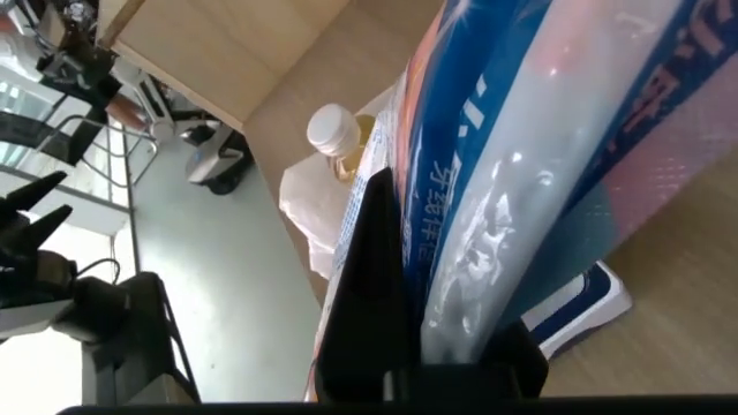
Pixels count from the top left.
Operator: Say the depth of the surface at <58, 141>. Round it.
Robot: around 2.4 m
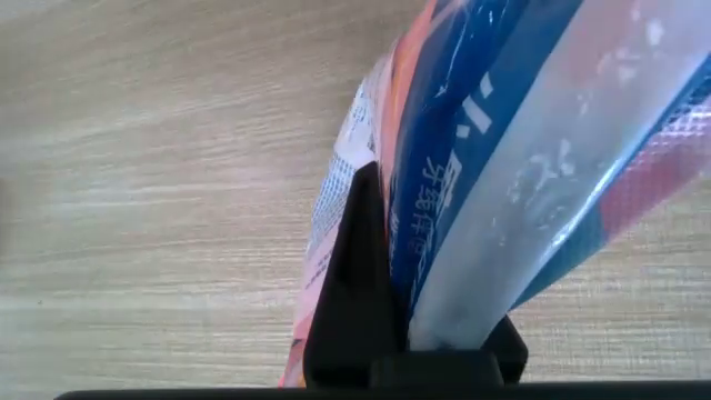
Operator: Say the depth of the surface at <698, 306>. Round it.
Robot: around 0.2 m
